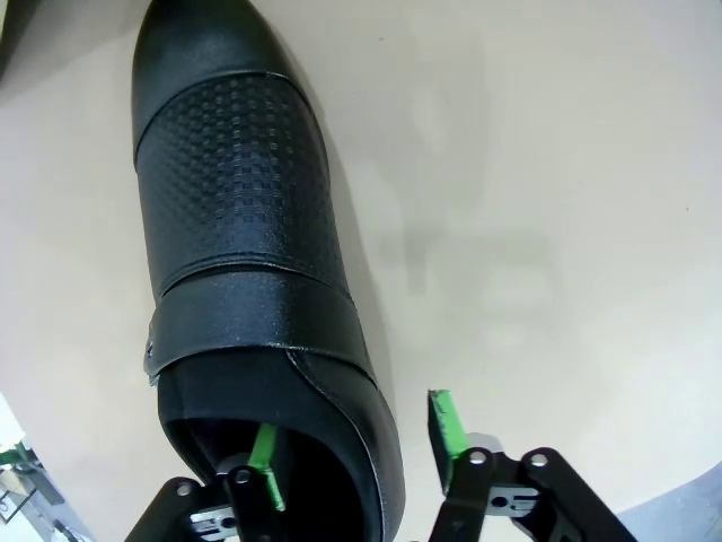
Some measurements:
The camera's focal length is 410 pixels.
The glossy black pointed-toe leather shoe at (244, 226) lies at roughly 4.6 in from the camera.
Taking depth into account, the surface at (375, 329) and the glossy black pointed-toe leather shoe at (244, 226) are 4.0 in apart.
The picture puts the surface at (436, 97) at a depth of 6.6 in.
The 3D distance between the surface at (684, 305) and the little metal buckle at (149, 357) comes to 10.3 in.
